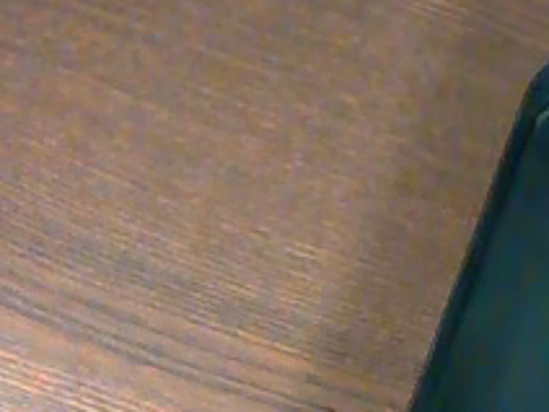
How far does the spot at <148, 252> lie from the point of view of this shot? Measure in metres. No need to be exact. 0.34 m
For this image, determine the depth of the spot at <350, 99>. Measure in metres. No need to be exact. 0.34 m
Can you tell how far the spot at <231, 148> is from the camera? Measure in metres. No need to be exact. 0.34 m
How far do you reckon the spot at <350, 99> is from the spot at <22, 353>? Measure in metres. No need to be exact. 0.15 m
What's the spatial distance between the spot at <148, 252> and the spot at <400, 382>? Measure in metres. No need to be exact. 0.11 m
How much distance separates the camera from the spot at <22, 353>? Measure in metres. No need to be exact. 0.34 m
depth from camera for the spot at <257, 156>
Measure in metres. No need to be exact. 0.34 m
